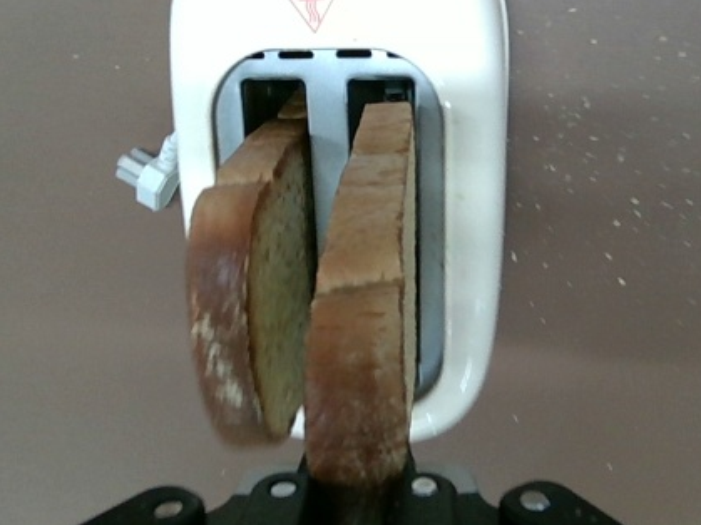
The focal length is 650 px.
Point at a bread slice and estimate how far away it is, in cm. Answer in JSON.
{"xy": [251, 251], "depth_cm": 19.7}
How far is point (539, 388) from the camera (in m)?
0.444
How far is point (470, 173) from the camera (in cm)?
24.2
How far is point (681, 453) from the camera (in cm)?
44.4
